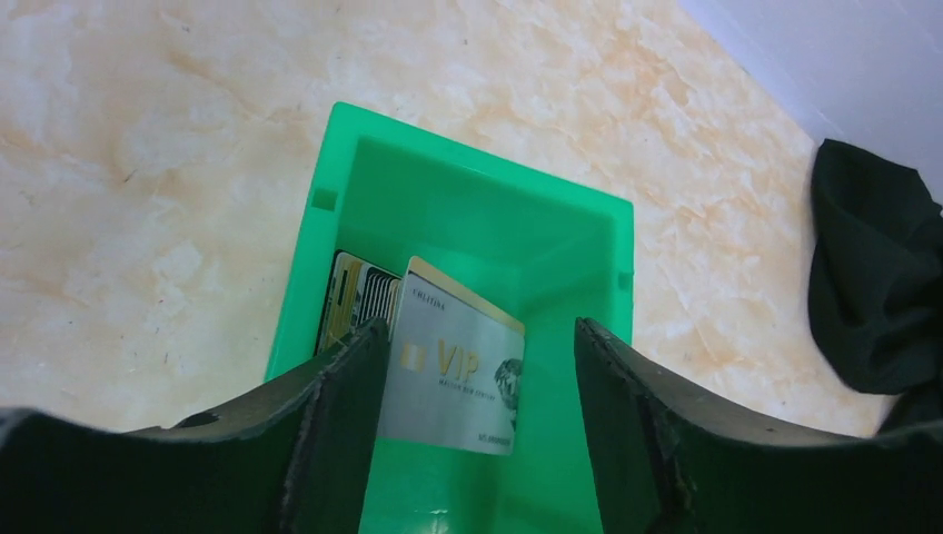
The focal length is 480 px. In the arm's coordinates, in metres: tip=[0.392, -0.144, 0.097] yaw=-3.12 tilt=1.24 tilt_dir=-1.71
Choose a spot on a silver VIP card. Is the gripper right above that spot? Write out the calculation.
Silver VIP card: at (456, 345)
Spot straight below the gripper: (446, 343)
Gap right in the image ≈ 0.005 m
Gap up in the image ≈ 0.001 m
Image right, in the arm's axes = (cos(yaw), sin(yaw)) = (cos(-3.12), sin(-3.12)) = (-1.000, -0.022)
Image up, in the arm's axes = (-sin(yaw), cos(yaw)) = (0.022, -1.000)
Move = gap right × image right + gap up × image up = 0.005 × (-1.000, -0.022) + 0.001 × (0.022, -1.000) = (-0.005, -0.001) m
Goal = tip + move = (0.392, -0.144) + (-0.005, -0.001) = (0.387, -0.145) m
Distance to move = √((-0.005)² + (-0.001)²) = 0.005 m
Lined up (within 0.02 m)? 0.005 < 0.02, so yes
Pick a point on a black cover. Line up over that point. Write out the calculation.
Black cover: at (875, 277)
Spot straight below the gripper: (446, 343)
Gap right in the image ≈ 0.321 m
Gap up in the image ≈ 0.072 m
Image right, in the arm's axes = (cos(yaw), sin(yaw)) = (cos(-3.12), sin(-3.12)) = (-1.000, -0.022)
Image up, in the arm's axes = (-sin(yaw), cos(yaw)) = (0.022, -1.000)
Move = gap right × image right + gap up × image up = 0.321 × (-1.000, -0.022) + 0.072 × (0.022, -1.000) = (-0.319, -0.079) m
Goal = tip + move = (0.392, -0.144) + (-0.319, -0.079) = (0.073, -0.223) m
Distance to move = √((-0.319)² + (-0.079)²) = 0.329 m
Lined up before moving (within 0.02 m)? 0.329 ≥ 0.02, so no
